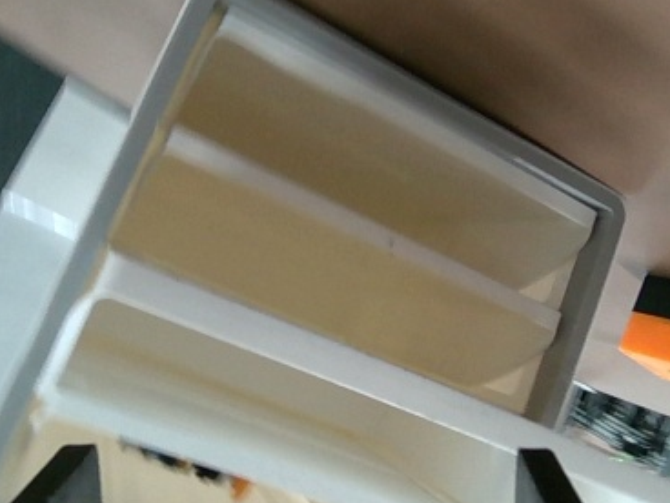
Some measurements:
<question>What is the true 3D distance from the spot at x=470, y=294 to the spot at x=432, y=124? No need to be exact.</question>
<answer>105 millimetres</answer>
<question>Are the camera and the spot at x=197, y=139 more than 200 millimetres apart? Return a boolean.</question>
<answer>true</answer>
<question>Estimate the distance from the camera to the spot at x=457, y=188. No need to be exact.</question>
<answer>455 millimetres</answer>
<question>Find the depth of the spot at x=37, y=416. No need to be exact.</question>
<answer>326 millimetres</answer>
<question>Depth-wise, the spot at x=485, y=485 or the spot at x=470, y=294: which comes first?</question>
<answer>the spot at x=485, y=485</answer>
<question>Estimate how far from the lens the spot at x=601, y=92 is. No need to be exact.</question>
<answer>316 millimetres</answer>
